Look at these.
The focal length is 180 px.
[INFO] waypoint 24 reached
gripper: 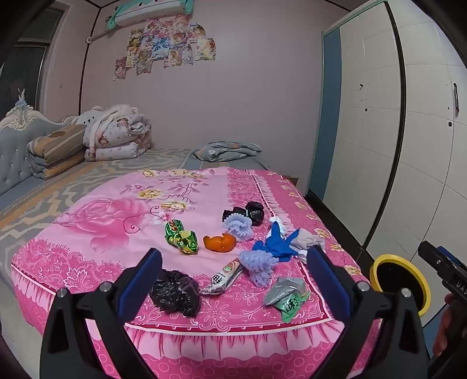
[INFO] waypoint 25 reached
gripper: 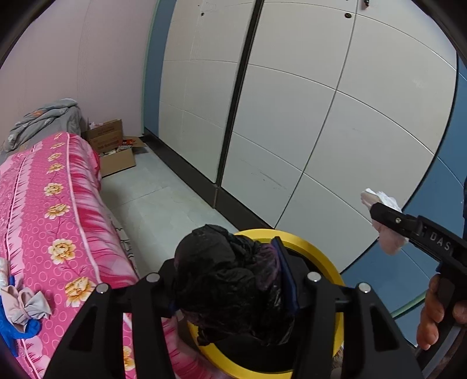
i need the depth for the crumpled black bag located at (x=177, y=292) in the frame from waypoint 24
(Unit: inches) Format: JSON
{"value_in": 8.5}
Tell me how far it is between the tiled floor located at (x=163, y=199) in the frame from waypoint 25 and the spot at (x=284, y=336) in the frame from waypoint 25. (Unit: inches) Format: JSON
{"value_in": 44.5}
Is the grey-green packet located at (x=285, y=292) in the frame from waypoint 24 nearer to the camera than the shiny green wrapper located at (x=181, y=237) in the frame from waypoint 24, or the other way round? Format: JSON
{"value": "grey-green packet"}
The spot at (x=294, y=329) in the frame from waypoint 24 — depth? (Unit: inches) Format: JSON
{"value_in": 7.9}
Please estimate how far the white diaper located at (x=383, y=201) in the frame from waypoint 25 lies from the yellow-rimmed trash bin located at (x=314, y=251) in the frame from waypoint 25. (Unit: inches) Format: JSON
{"value_in": 8.0}
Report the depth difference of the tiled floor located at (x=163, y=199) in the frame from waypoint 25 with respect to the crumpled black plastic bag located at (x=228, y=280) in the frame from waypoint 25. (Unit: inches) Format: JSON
{"value_in": 40.3}
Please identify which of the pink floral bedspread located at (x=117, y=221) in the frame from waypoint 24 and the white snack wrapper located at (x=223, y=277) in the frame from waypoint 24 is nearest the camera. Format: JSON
{"value": "white snack wrapper"}
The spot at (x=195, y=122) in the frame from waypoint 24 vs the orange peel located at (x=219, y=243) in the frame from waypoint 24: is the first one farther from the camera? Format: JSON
{"value": true}
